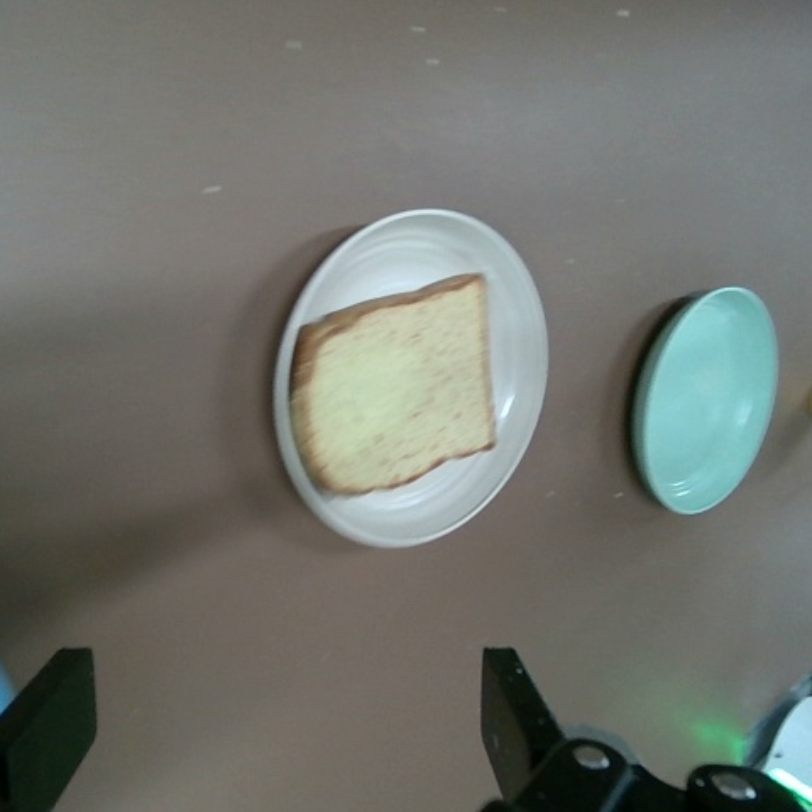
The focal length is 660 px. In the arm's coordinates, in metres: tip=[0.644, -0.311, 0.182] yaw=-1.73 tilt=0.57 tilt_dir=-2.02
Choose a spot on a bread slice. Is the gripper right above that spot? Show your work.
Bread slice: pixel (391, 376)
Where the gripper would land: (109, 463)
Gap right in the image ≈ 0.162 m
Gap up in the image ≈ 0.028 m
Image right, in the arm's axes = (cos(yaw), sin(yaw)) = (cos(-1.73), sin(-1.73)) = (-0.159, -0.987)
Image up, in the arm's axes = (-sin(yaw), cos(yaw)) = (0.987, -0.159)
Move = gap right × image right + gap up × image up = 0.162 × (-0.159, -0.987) + 0.028 × (0.987, -0.159) = (0.002, -0.164) m
New position = tip + move = (0.644, -0.311) + (0.002, -0.164) = (0.646, -0.475) m
Length of the move = √(0.002² + (-0.164)²) = 0.164 m
Lined up (within 0.02 m)? 0.164 ≥ 0.02, so no
